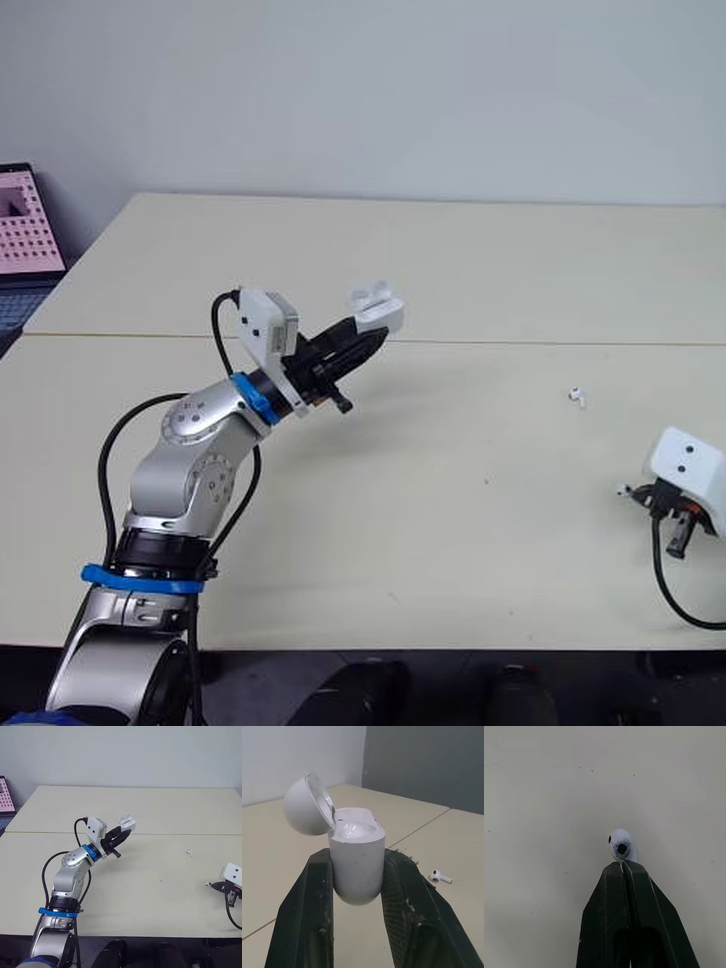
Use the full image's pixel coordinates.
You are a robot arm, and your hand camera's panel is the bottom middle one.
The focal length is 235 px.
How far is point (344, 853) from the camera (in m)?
0.077
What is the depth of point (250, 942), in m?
0.232
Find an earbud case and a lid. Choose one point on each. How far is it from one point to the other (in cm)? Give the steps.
Earbud case: pixel (355, 859), depth ≈ 7.7 cm
Lid: pixel (306, 806), depth ≈ 7.5 cm
Gap in the image plane ≈ 2.4 cm
Depth gap = 7.7 - 7.5 = 0.2 cm
Straight-line distance = sqrt(gap in the image plane^2 + depth gap^2) = sqrt(2.4^2 + 0.2^2) = 2.4 cm
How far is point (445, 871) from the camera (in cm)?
35.1
